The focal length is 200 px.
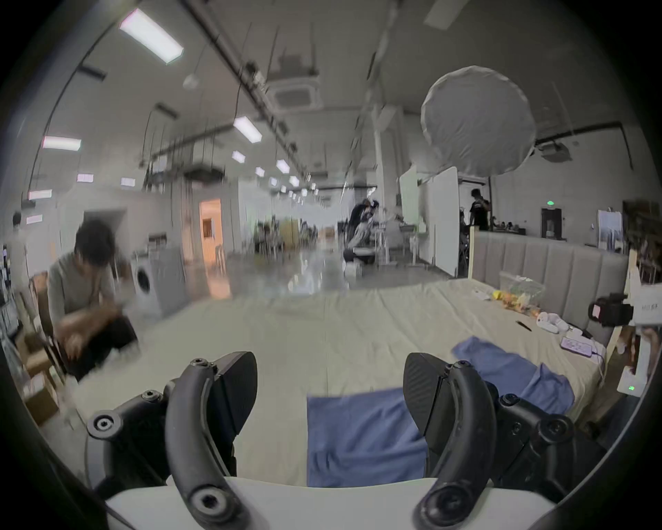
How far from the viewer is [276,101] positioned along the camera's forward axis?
102.83 inches

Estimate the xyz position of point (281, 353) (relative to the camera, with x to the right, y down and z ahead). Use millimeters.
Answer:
(-171, 301, 616)

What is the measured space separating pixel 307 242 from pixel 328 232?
887mm

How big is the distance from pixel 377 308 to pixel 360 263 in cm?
333.3

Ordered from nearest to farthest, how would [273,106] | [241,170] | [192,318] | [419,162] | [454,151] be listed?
[192,318]
[454,151]
[273,106]
[419,162]
[241,170]

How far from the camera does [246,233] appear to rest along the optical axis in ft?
22.27

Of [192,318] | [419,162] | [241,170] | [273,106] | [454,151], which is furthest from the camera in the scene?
[241,170]

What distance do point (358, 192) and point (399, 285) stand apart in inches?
218.27

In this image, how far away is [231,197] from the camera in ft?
21.17

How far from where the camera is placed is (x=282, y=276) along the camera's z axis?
3926 millimetres

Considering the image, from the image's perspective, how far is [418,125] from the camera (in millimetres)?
5538

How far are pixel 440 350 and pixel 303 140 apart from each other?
8735mm

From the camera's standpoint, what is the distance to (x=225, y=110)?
4.32 meters

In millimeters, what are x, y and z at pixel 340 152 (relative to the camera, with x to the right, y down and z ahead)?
(356, -4651, 7223)

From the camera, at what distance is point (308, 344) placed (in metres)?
0.67

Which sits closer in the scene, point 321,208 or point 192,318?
point 192,318

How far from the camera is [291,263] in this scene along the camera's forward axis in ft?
17.05

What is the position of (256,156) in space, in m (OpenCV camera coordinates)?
(-3.001, -4.369, 6.679)

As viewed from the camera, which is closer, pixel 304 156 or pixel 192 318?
pixel 192 318

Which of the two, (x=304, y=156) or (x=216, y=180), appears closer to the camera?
(x=216, y=180)

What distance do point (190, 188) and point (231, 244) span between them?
10.052ft

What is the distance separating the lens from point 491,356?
0.45m

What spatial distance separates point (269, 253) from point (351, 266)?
3811mm
